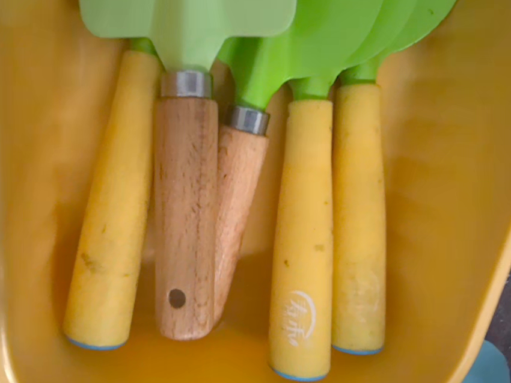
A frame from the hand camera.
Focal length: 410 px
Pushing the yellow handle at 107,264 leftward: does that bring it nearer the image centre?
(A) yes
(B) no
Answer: B
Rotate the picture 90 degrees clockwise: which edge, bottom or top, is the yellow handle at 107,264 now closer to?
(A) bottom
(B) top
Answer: B
